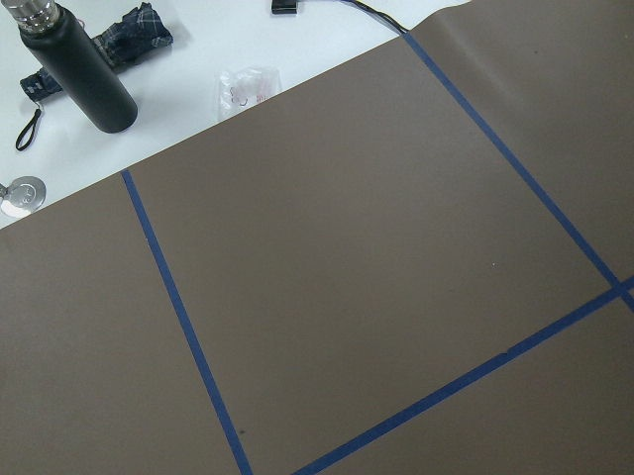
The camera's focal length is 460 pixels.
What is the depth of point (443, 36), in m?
0.60
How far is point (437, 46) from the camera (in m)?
0.59
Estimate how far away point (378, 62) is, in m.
0.59
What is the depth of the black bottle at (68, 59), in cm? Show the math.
Real size ≈ 6.7 cm
Opposite edges: (50, 73), (92, 44)
Size in pixels = sqrt((92 - 50)^2 + (73 - 44)^2) = 51 px
Distance = focal length * real size / size in pixels = 460 * 6.7 / 51 = 60.4 cm
